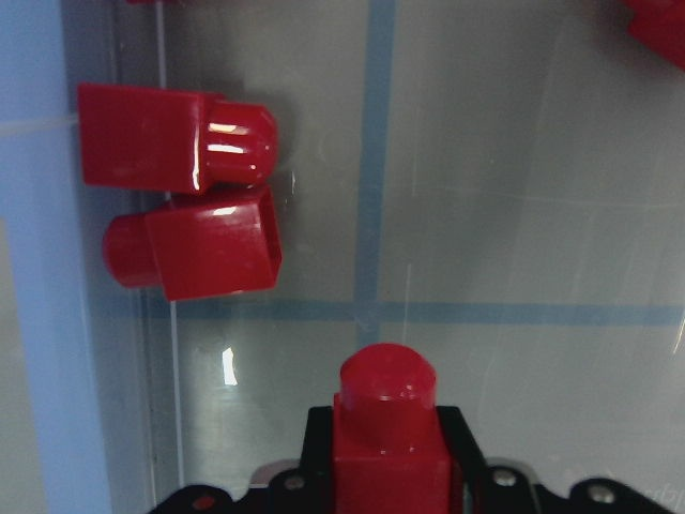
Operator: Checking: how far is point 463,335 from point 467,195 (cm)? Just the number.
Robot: 6
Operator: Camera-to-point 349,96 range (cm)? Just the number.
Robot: 18
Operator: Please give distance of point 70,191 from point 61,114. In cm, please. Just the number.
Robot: 2
